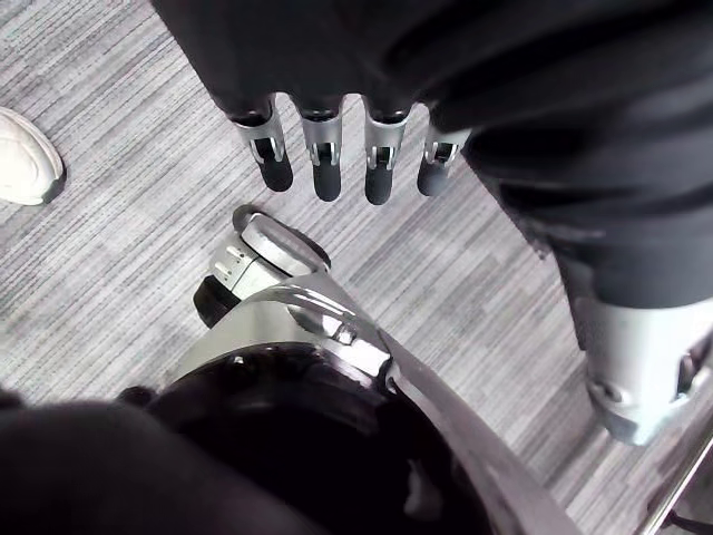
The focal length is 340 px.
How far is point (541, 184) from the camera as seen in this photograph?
0.069 m

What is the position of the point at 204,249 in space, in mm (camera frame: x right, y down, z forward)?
(-271, -48, 566)

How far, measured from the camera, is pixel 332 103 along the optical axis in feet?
0.375

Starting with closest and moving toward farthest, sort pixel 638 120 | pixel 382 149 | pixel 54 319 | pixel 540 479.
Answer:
pixel 638 120 → pixel 382 149 → pixel 54 319 → pixel 540 479

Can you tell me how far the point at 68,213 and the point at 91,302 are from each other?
0.139 m

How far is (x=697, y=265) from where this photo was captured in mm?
71

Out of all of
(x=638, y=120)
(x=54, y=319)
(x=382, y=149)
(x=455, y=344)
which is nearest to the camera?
(x=638, y=120)

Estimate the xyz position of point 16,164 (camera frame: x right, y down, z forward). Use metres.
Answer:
(-0.513, -0.166, 0.488)

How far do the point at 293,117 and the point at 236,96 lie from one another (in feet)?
1.801

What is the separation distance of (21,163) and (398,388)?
2.146ft

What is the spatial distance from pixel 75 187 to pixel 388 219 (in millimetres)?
498

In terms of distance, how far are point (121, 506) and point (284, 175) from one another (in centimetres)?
12.7

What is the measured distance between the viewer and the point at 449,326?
68.4 centimetres

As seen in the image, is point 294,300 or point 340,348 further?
point 294,300

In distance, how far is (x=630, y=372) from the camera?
101mm

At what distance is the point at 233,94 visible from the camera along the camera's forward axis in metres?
0.091

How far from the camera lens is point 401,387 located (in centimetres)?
16.2

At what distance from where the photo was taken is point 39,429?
81mm

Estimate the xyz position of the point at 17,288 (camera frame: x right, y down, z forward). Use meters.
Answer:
(-0.526, 0.015, 0.505)

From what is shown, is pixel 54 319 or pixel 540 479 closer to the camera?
pixel 54 319

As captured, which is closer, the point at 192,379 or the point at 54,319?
the point at 192,379

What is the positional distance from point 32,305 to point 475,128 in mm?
694

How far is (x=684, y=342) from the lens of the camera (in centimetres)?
8.8
